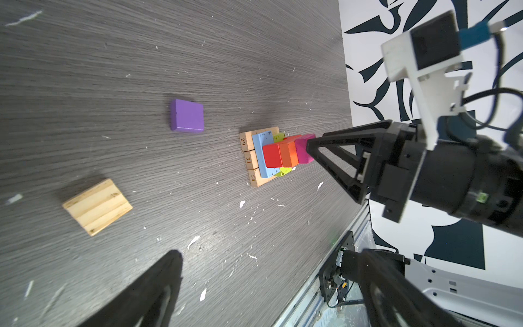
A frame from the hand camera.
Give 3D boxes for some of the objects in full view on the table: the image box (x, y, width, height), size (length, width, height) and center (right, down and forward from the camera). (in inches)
purple block: [170, 99, 34, 34]; [1.2, 1.2, 0.6]; [-3.2, -1.8, 7.9] in

